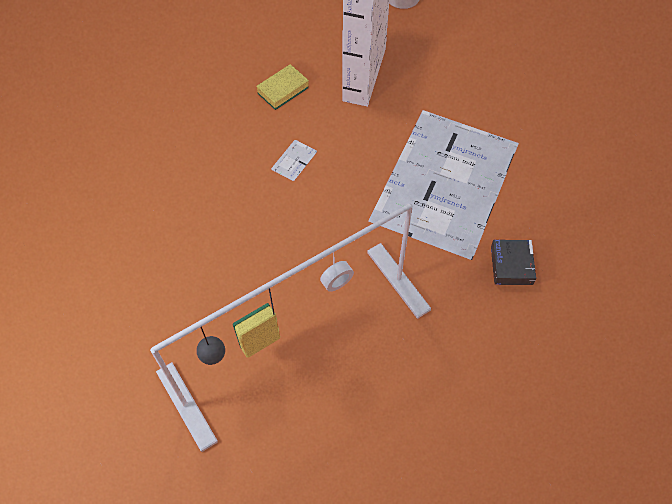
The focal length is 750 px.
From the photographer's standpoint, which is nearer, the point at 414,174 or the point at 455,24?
the point at 414,174

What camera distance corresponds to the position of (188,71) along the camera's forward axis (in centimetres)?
161.0

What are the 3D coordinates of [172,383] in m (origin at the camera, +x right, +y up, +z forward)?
(-0.246, -0.198, 1.139)

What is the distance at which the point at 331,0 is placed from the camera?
171.5cm

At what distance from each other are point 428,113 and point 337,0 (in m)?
0.379

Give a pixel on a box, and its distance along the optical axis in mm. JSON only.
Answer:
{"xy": [513, 262], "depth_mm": 1353}

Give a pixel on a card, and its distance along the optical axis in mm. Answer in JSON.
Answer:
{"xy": [294, 160], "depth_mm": 1497}

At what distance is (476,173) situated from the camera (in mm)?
1482

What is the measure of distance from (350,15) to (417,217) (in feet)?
1.287

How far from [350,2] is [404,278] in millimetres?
502

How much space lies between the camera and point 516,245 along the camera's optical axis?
4.494 ft

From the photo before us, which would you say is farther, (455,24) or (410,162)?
(455,24)

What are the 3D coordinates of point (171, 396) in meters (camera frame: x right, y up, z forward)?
(-0.272, -0.239, 1.252)

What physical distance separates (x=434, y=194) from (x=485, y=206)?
0.102 metres

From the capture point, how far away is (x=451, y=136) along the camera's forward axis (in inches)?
60.10

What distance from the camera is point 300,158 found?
1.499 m

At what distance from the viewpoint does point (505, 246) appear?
1369 mm

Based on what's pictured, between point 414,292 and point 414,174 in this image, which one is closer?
point 414,292

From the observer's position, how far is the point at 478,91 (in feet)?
5.200

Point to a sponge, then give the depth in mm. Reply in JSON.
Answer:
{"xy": [282, 87], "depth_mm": 1556}
